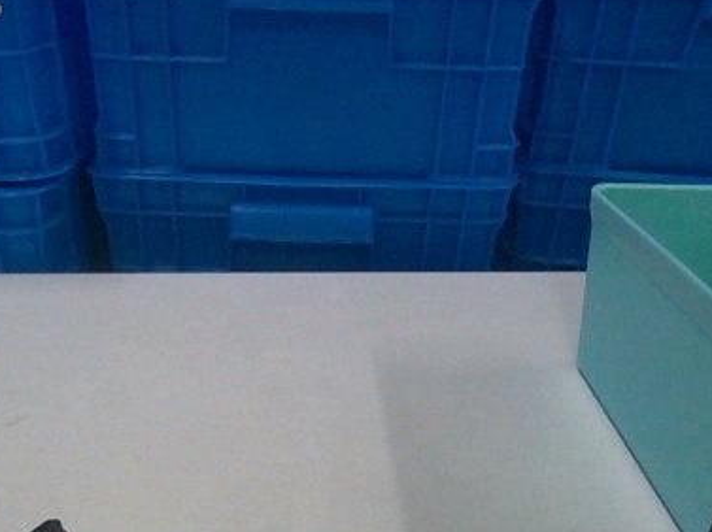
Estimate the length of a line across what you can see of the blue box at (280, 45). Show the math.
True size ≈ 28.3 cm
Opposite edges: (92, 41), (524, 52)
Size in the image = √((524 − 92)² + (52 − 41)²) = 432 px
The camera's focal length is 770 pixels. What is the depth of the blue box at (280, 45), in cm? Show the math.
Depth = focal length × true size / size in the image = 770 × 28.3 / 432 = 50.4 cm
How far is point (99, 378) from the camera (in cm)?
41.0
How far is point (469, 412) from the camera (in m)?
0.390
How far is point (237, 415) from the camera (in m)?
0.383
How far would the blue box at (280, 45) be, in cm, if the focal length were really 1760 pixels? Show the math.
Depth = focal length × true size / size in the image = 1760 × 28.3 / 432 = 115.3 cm
